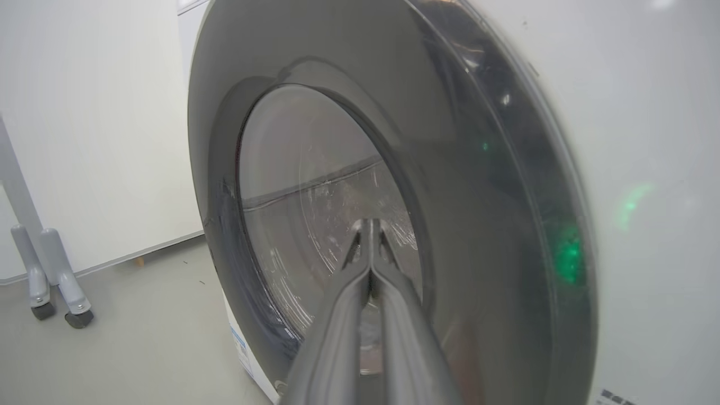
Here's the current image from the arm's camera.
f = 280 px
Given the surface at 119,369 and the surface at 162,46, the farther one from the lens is the surface at 162,46.
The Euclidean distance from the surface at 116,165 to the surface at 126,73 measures 27.2 centimeters.
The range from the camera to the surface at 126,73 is 78.3 centimeters.
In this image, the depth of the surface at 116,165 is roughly 82.8 centimeters.
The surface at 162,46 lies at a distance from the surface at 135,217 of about 54.6 centimeters.
